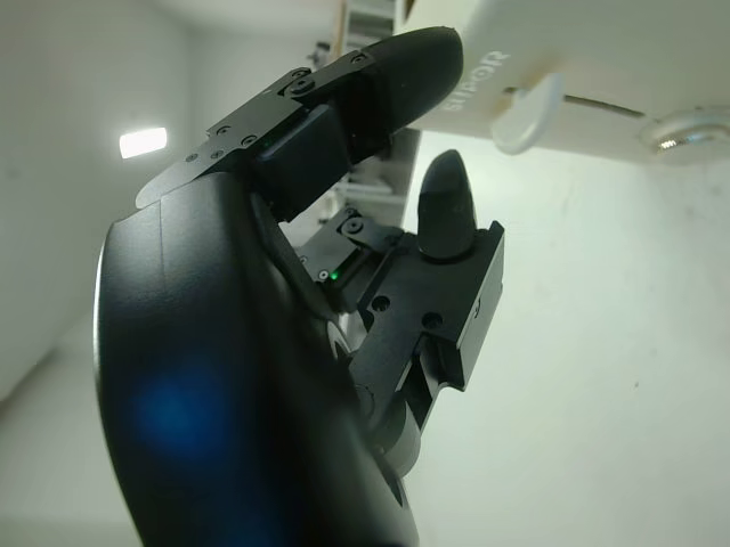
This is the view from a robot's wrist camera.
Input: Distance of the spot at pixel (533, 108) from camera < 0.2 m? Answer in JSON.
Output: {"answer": true}
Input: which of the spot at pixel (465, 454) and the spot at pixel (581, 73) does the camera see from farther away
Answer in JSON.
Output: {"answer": "spot at pixel (465, 454)"}
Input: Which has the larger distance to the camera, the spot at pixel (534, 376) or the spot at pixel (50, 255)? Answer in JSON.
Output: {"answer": "spot at pixel (50, 255)"}
